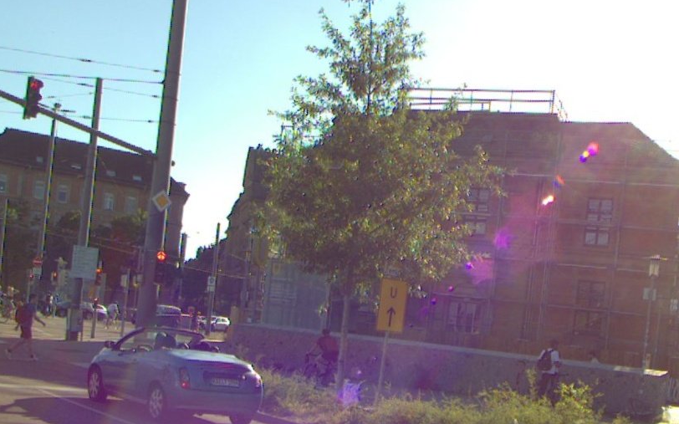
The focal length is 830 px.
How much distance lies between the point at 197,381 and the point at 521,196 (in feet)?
104

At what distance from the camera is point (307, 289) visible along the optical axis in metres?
36.5

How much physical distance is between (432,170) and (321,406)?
435 centimetres

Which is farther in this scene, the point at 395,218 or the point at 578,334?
the point at 578,334

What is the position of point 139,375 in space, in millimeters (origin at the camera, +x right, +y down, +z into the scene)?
(-3158, 2489, 13029)

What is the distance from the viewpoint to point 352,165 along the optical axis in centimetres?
1519

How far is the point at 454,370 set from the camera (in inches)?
961

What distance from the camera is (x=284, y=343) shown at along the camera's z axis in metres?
27.6

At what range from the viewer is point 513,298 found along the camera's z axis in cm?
4005

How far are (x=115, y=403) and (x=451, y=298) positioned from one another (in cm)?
2955

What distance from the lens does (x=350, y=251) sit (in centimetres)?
1375

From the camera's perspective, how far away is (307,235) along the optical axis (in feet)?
47.5

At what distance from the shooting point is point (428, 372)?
2477cm

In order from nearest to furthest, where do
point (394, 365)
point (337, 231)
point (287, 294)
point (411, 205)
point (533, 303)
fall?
point (411, 205) → point (337, 231) → point (394, 365) → point (287, 294) → point (533, 303)

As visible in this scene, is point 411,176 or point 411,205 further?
point 411,176

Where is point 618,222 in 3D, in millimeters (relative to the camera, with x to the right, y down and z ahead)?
(13822, 440, 40553)

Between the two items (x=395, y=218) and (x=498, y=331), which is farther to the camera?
(x=498, y=331)

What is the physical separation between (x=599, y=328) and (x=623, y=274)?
2822 millimetres

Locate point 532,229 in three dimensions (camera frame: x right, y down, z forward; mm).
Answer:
(9787, 822, 41622)

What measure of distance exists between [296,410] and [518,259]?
2691 centimetres

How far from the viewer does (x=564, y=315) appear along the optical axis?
4083 cm

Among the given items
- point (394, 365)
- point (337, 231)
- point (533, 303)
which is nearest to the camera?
point (337, 231)

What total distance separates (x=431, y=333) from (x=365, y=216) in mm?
26114
